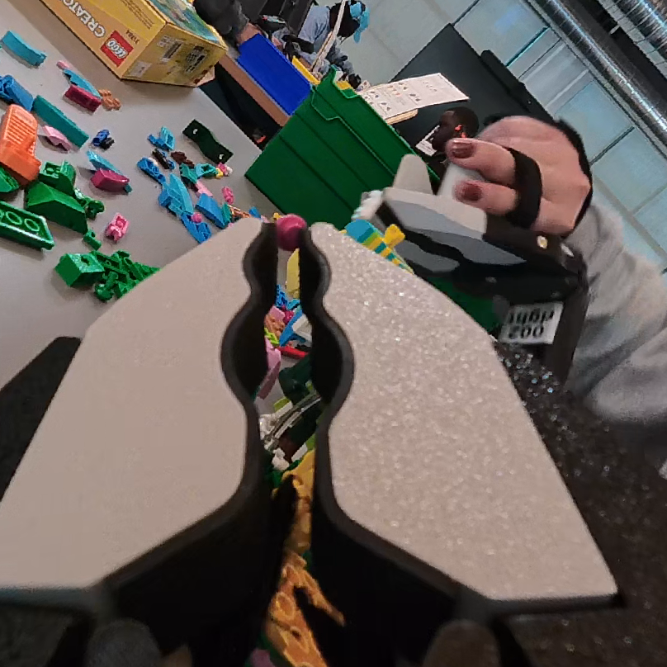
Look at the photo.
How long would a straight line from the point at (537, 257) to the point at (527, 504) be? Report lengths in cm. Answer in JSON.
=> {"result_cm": 31.4}
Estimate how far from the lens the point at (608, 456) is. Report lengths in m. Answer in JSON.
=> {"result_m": 0.082}
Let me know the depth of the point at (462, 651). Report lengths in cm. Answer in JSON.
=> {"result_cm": 6.2}
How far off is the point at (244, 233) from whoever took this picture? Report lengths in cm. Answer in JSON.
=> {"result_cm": 11.8}
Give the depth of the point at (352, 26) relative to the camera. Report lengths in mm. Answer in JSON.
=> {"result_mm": 3882}
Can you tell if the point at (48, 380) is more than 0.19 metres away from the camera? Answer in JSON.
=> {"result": false}
